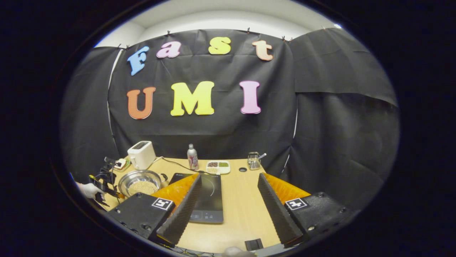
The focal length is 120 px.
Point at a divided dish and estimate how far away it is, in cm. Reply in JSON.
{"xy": [218, 166], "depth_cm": 74.1}
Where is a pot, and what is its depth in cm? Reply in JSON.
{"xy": [140, 182], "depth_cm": 44.5}
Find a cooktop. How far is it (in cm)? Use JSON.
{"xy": [210, 200], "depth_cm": 40.2}
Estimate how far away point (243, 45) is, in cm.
71.5
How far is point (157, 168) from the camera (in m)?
0.667
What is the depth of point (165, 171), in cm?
64.3
